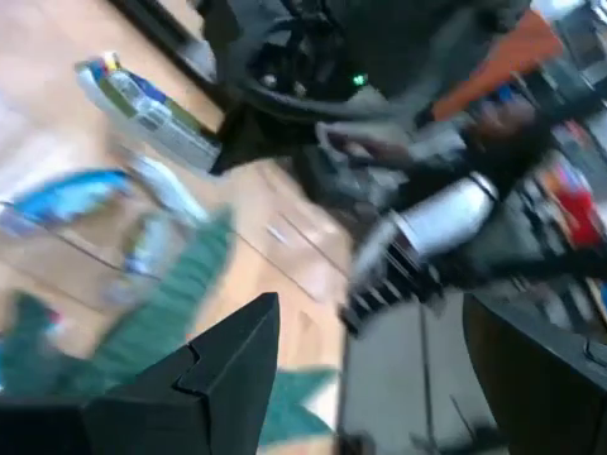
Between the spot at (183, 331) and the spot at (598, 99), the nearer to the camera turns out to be the spot at (183, 331).
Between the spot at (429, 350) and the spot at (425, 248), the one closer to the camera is the spot at (425, 248).
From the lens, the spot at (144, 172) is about 503 mm away.
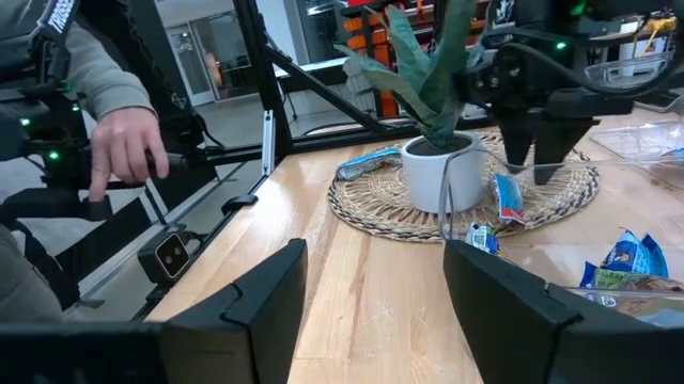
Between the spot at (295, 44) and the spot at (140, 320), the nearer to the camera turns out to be the spot at (140, 320).
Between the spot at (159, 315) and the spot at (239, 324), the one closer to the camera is the spot at (239, 324).
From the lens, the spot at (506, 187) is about 382 mm away.
